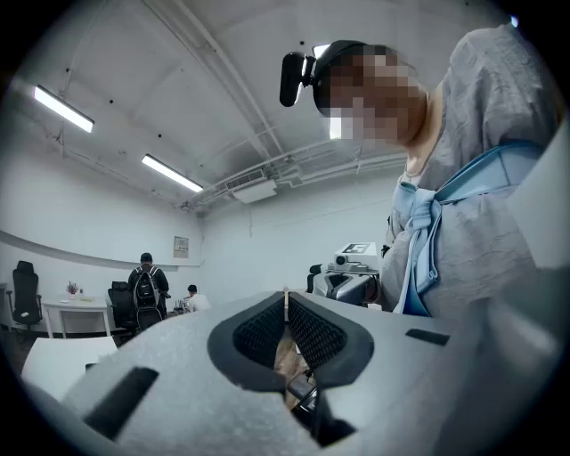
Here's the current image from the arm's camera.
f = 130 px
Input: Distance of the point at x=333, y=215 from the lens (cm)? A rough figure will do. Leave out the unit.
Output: 261
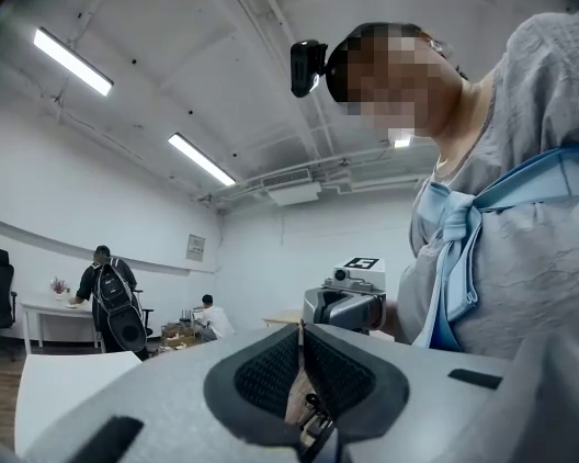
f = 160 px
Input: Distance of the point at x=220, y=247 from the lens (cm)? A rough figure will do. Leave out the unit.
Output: 397
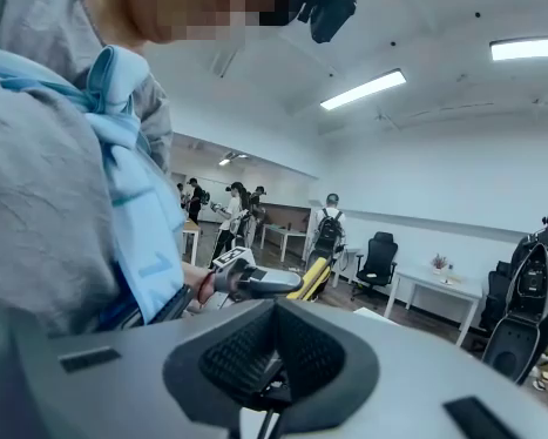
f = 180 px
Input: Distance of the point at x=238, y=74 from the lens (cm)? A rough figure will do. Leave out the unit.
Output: 234
